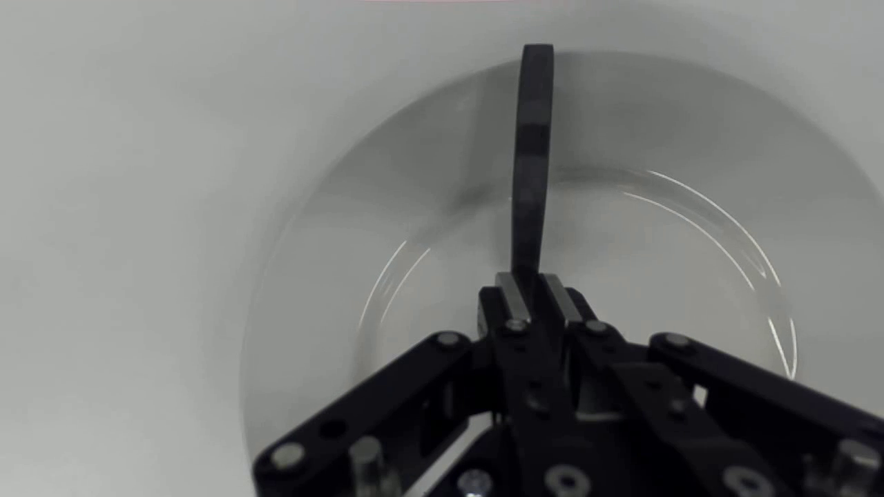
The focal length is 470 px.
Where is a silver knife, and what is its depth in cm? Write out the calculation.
Position in the image: (532, 159)
Opposite edges: (513, 164), (548, 166)
Size in pixels = sqrt((548 - 513)**2 + (166 - 164)**2) = 35 px
Actual size ~ 1.2 cm
Depth = focal length * actual size / size in pixels = 470 * 1.2 / 35 = 16.1 cm
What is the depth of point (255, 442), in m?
0.17
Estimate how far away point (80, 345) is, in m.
0.20
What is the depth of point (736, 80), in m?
0.17
